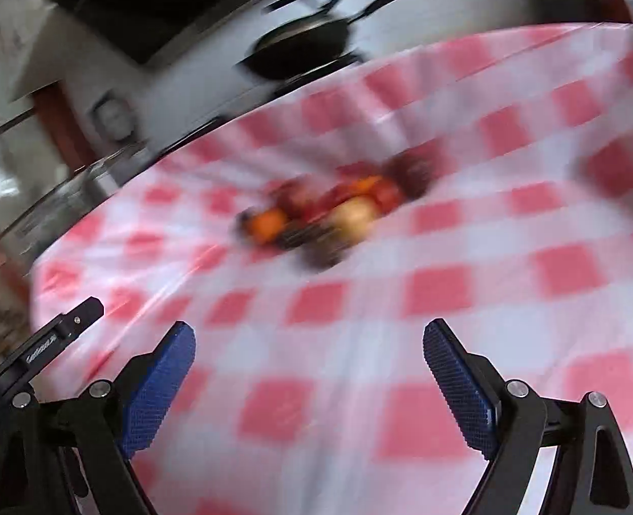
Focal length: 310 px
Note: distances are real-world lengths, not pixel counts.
How far is point column 375, row 406 to point column 264, row 351?
Answer: 12.4 cm
How far is point column 133, row 199 to point column 89, row 68?
Answer: 125.3 cm
How far is point column 63, row 119 to point column 332, row 162?
Answer: 172.8 cm
Estimate the distance from the camera to point column 60, row 137.
Answer: 118.9 cm
What is the distance between the camera and point column 332, row 162?
Answer: 41.4 cm
So how far away from us is point column 133, row 199 in this picture?
Answer: 46.2 cm
